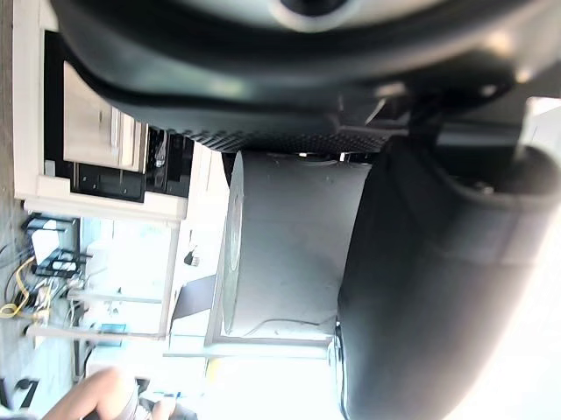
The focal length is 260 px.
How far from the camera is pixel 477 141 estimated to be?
4.4cm

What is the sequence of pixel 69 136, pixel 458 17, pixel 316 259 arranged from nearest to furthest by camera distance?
pixel 458 17, pixel 316 259, pixel 69 136

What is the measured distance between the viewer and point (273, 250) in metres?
0.078

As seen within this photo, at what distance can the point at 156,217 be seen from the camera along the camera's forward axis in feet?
4.333

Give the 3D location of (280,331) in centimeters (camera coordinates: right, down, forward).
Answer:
(-0.4, 3.5, 8.3)

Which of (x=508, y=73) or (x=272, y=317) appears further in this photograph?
(x=272, y=317)

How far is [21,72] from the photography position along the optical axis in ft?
3.423

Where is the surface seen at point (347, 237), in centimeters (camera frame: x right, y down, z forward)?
(1.7, 0.4, 8.0)

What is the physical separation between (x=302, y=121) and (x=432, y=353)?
5.6cm

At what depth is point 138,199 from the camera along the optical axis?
3.234 ft

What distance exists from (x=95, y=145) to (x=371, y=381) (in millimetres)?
1114

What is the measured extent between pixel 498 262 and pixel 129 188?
3.698 ft

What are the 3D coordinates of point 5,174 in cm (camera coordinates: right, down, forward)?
(-123.2, -20.8, 109.7)

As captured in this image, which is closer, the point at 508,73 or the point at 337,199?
the point at 508,73

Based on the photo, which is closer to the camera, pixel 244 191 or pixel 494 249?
pixel 494 249

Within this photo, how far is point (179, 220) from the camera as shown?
4.415ft

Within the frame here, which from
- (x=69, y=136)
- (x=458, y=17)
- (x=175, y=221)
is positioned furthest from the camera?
(x=175, y=221)

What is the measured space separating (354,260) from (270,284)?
0.028 metres

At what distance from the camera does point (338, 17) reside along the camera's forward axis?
3.9 centimetres

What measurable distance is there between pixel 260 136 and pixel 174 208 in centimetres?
138.5

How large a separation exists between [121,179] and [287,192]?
1.075 m

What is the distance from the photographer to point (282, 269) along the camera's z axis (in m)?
0.079

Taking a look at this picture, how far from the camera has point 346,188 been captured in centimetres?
8.9
